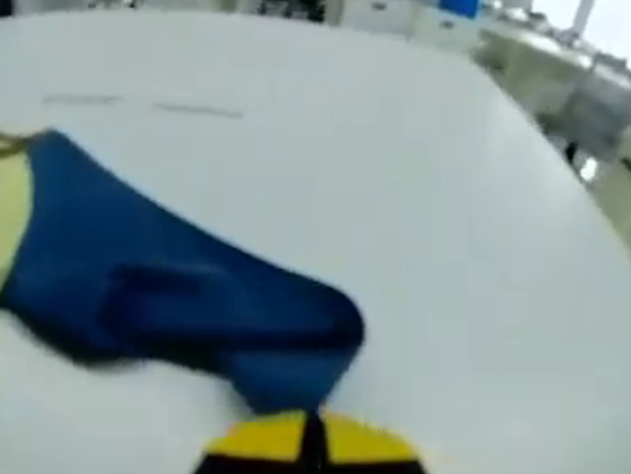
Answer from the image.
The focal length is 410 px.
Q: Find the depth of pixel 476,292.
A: 281 mm
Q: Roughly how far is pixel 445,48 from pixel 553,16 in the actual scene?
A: 4568 mm
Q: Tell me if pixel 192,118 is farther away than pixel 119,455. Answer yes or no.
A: yes
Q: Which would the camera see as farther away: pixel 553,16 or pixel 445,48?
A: pixel 553,16
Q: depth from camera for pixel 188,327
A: 204 mm
